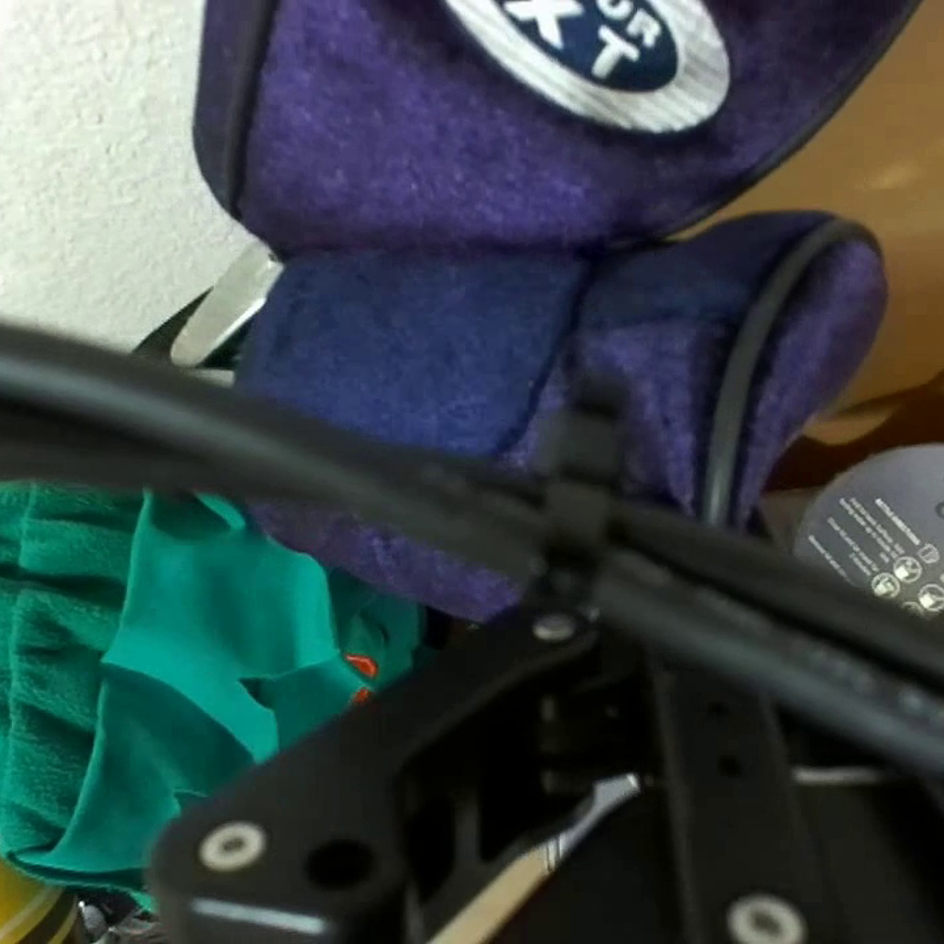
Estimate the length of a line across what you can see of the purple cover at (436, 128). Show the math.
Actual size ≈ 13.9 cm
Edge pixels: (194, 128), (816, 128)
Size in pixels = 816 - 194 = 622 px
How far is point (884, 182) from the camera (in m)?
0.403
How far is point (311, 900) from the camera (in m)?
0.085
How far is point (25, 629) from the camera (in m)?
0.314
